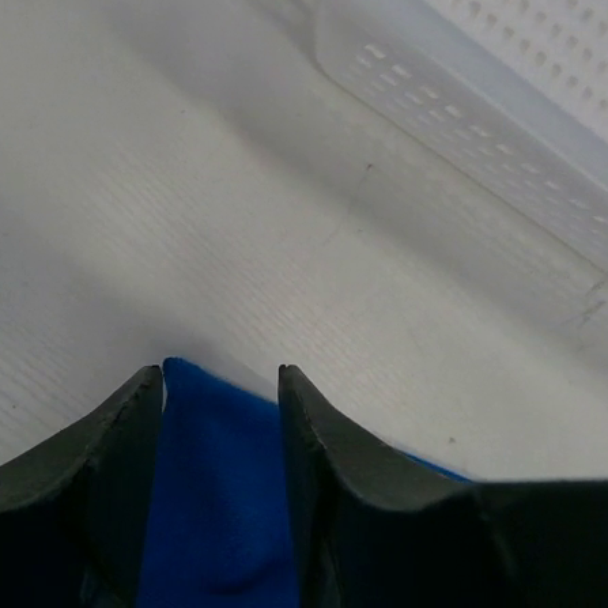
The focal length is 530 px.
viewer distance to the blue cloth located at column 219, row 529 (cm) ... 20
